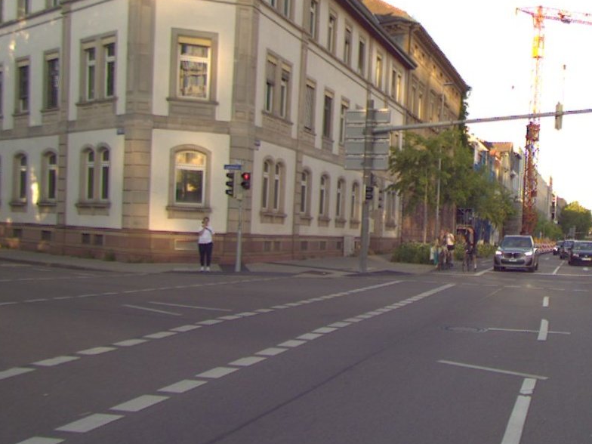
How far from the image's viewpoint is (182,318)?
38.9ft

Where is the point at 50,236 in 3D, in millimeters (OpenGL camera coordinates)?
(-9474, -596, -31375)

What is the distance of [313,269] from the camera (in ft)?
87.0

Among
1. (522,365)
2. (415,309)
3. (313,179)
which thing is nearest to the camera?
(522,365)

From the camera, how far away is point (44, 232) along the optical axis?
105 ft

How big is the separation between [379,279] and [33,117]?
667 inches

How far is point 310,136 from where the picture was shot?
3345 cm

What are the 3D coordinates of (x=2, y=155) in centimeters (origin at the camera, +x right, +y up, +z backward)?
(-1246, 271, -3484)

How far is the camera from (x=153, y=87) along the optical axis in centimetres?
2686

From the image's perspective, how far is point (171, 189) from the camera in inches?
1063

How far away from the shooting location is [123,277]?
20.9 metres

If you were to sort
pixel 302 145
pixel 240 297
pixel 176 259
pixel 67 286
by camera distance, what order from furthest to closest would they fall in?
pixel 302 145
pixel 176 259
pixel 67 286
pixel 240 297

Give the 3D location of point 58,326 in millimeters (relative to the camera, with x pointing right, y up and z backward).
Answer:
(-3181, -1380, -10797)

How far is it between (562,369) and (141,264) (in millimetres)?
19847

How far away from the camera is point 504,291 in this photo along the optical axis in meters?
19.7

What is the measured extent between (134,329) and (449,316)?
5.41 metres

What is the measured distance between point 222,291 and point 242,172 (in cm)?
863

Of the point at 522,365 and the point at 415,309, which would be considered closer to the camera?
the point at 522,365

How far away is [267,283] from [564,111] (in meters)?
11.7

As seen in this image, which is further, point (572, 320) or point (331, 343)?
point (572, 320)

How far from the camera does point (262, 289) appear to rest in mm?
17839

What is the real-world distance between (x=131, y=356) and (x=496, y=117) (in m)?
19.3

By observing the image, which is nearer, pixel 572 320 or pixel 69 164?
pixel 572 320
